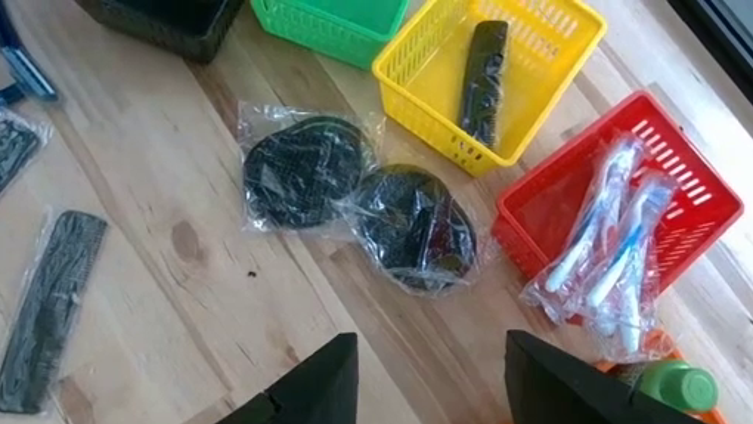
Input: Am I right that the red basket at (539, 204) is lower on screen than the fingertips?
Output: No.
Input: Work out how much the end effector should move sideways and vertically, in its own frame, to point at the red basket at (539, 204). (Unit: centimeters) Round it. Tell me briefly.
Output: Move 10 centimetres right and 3 centimetres down.
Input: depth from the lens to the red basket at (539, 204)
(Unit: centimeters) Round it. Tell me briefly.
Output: 37 centimetres from the camera.
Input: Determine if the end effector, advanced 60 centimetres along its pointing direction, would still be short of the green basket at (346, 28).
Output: No.
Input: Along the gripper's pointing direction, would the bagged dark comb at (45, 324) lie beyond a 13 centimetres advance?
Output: Yes.
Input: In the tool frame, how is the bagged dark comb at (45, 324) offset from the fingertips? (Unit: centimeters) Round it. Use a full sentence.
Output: It's 23 centimetres left, 8 centimetres down and 17 centimetres forward in the gripper's frame.
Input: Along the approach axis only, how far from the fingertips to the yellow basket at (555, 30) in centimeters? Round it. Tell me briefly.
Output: It's 32 centimetres.
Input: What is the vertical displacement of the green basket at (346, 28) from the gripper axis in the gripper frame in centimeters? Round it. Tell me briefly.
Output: Move 9 centimetres up.
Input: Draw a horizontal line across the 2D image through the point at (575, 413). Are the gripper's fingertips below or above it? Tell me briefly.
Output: The gripper's fingertips appear above the point at (575, 413) in the 2D image.
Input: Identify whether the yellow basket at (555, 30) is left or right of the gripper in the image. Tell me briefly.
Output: I'm going with right.
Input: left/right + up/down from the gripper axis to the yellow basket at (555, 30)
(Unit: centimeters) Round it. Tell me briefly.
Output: The gripper should go 12 centimetres right and 10 centimetres up.
